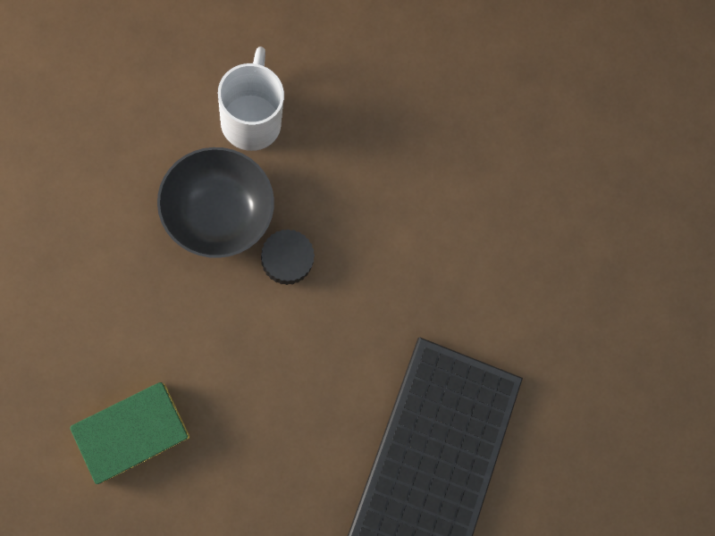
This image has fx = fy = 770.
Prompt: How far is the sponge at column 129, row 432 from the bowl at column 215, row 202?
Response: As the crow flies, the sponge at column 129, row 432 to the bowl at column 215, row 202 is 10.8 inches.

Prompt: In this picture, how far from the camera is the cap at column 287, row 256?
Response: From where the picture was taken, the cap at column 287, row 256 is about 34.2 inches away.

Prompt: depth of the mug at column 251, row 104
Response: The camera sees the mug at column 251, row 104 at a depth of 36.2 inches.

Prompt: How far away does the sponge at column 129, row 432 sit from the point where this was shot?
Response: The sponge at column 129, row 432 sits 31.6 inches from the camera.

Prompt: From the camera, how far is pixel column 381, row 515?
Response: Pixel column 381, row 515 appears at a camera distance of 32.8 inches.

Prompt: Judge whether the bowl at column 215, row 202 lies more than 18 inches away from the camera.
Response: Yes.

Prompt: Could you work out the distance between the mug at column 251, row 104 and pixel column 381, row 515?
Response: Measured point to point, the mug at column 251, row 104 and pixel column 381, row 515 are 19.6 inches apart.

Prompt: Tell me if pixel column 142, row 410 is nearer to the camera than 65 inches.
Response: Yes.

